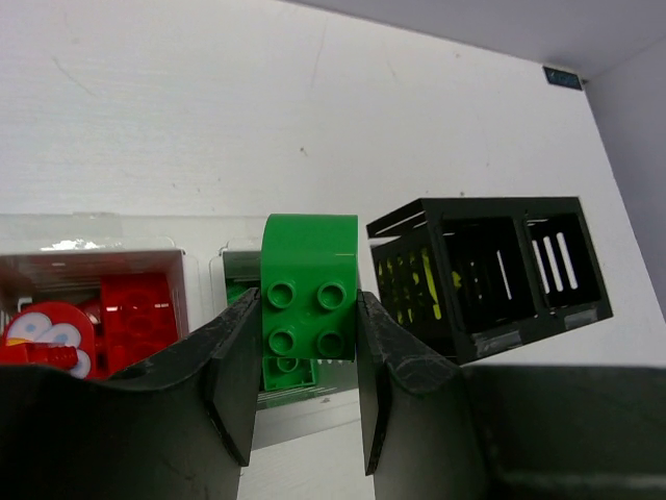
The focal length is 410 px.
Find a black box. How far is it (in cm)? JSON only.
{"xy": [484, 276], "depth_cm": 32.6}
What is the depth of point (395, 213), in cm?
28.4
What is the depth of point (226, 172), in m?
0.34
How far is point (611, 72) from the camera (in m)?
0.72
